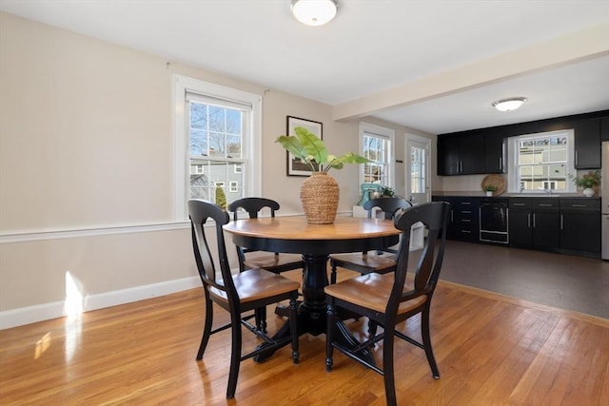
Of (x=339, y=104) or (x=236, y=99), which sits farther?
(x=339, y=104)

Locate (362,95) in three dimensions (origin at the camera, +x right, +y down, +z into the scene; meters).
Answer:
(0.80, -1.49, 3.96)

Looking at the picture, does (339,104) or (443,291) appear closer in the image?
(443,291)

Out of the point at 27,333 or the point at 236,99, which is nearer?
the point at 27,333

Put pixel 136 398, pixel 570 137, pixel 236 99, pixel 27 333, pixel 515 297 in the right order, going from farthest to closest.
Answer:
pixel 570 137
pixel 236 99
pixel 515 297
pixel 27 333
pixel 136 398

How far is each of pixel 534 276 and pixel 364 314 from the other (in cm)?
325

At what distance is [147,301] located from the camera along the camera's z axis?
2633 millimetres

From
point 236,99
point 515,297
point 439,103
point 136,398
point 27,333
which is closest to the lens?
point 136,398

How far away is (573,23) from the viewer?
7.29ft

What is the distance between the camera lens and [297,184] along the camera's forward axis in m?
3.97

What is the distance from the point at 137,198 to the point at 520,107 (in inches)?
216

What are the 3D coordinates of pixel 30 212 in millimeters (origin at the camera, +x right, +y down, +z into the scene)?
(-2113, 74, 2209)

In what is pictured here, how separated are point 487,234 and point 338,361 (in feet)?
17.2

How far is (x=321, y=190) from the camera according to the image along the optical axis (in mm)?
1895

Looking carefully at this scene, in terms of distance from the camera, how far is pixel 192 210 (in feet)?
5.11

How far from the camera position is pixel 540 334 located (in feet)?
6.63

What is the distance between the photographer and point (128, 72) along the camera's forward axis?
2.62 metres

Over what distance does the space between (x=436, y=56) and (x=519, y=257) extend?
3595mm

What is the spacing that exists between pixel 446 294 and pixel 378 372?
72.9 inches

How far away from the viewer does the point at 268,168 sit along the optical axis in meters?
3.64

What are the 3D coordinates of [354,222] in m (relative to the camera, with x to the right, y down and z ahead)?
(0.37, 0.14, 2.09)

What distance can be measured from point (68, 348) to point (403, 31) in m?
3.37

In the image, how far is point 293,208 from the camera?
3.90m
